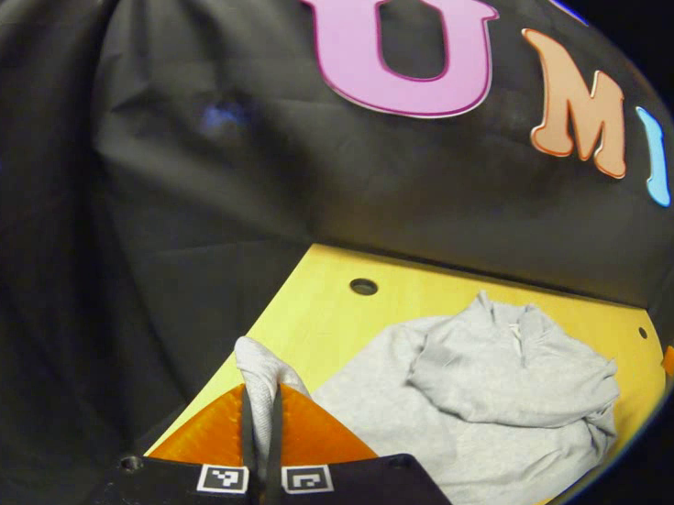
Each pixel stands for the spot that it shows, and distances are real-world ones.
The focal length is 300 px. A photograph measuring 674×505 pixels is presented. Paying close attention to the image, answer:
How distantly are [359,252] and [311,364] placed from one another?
32.9 centimetres

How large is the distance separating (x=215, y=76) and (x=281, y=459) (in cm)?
55.5

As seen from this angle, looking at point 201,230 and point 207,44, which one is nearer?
point 207,44

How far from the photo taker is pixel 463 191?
0.494 m

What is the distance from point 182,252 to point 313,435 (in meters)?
0.561

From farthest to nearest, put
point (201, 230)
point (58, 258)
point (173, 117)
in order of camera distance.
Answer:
1. point (201, 230)
2. point (173, 117)
3. point (58, 258)

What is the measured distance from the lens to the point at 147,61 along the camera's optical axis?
334 millimetres

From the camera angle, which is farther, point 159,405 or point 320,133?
point 159,405

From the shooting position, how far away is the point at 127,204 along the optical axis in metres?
0.459

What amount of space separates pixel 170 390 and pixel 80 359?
1.260 feet

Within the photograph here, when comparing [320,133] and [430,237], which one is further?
[430,237]

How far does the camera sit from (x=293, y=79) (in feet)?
1.320

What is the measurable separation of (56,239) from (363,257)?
22.84 inches

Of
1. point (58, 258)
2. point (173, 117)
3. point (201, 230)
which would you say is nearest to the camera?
point (58, 258)

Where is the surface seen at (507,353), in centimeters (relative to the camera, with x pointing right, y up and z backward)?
(22.6, -13.7, -30.8)

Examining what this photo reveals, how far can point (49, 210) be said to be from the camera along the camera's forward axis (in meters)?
0.286

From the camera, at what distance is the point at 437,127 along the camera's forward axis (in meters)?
0.430

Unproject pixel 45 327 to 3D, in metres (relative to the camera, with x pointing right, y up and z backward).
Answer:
(-0.467, -0.143, -0.286)

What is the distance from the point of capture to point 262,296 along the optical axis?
0.635 meters

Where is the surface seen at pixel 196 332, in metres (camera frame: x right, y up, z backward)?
(-0.347, -0.233, -0.654)

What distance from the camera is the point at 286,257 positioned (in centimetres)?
60.3

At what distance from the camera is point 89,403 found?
37.1cm

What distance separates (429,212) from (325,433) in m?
0.505
